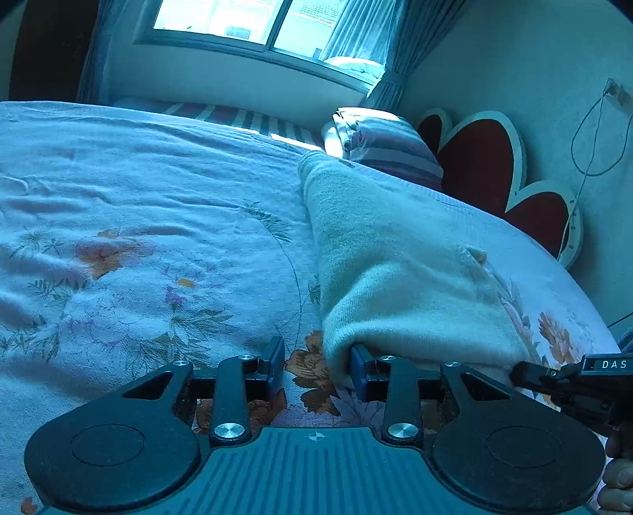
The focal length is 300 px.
Measured in 3D, the distance from the flowered bedspread seen at (119,238) to the cream knitted garment seen at (400,269) is 0.190 meters.
Measured in 3D, the distance from point (321,433) to the red heart-shaped headboard seen at (487,166) is 1.534 meters.
Measured in 3D, the distance from point (415,110) to point (332,224) is 1.993 meters.
Measured in 3D, the distance from point (383,257) to point (349,233) is 0.031 meters.
Measured in 3D, the distance from point (101,360) to point (224,324) is 0.070 meters.
Comparing the cream knitted garment seen at (400,269) and point (332,224), the smaller distance from the camera belongs to the cream knitted garment seen at (400,269).
From where the picture was taken, the red heart-shaped headboard seen at (487,166) is about 1.218 meters away.
